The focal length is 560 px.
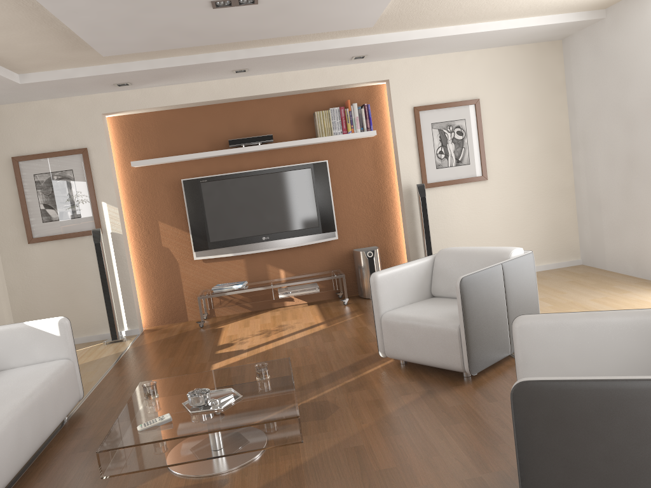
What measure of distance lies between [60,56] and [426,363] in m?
3.69

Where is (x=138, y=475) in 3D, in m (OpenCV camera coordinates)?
(-0.94, 1.16, 2.83)

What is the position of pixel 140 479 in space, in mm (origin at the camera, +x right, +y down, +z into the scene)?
(-911, 1162, 2782)

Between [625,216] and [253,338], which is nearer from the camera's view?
[253,338]

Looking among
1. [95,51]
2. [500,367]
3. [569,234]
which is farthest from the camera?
[569,234]

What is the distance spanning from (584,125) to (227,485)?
524 centimetres

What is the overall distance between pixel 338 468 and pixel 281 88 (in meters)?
4.26

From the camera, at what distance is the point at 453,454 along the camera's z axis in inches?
103

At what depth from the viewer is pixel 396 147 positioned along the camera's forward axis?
20.1ft

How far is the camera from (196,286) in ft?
20.5

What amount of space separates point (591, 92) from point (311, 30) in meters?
3.16

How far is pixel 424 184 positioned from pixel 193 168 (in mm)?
2491

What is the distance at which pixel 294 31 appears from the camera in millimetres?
4387

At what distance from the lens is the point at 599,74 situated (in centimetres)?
561

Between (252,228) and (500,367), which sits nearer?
(500,367)

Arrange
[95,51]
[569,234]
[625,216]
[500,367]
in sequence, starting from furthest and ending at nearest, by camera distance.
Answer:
1. [569,234]
2. [625,216]
3. [95,51]
4. [500,367]

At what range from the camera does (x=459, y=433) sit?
281 centimetres

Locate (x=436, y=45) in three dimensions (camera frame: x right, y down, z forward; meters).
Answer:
(1.10, -1.97, 5.59)

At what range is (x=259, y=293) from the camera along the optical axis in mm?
6327

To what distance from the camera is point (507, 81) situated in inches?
242

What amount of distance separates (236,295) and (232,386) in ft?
10.8

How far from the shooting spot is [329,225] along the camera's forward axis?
6247 mm

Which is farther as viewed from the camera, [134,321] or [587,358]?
[134,321]
